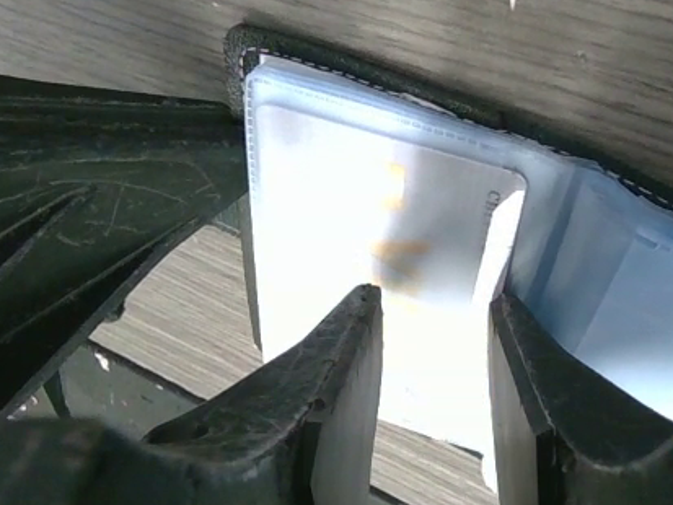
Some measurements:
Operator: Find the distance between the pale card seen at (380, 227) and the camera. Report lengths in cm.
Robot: 14.7 cm, roughly.
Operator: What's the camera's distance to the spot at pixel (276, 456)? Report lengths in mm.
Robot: Estimated at 62 mm.
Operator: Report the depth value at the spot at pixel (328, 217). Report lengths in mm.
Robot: The spot at pixel (328, 217) sits about 153 mm away.
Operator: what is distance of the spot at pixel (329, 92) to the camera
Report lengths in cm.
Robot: About 13.4 cm.
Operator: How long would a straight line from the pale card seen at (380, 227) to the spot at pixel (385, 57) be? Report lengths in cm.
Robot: Somewhere around 3.6 cm.
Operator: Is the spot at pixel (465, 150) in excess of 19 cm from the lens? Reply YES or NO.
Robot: NO
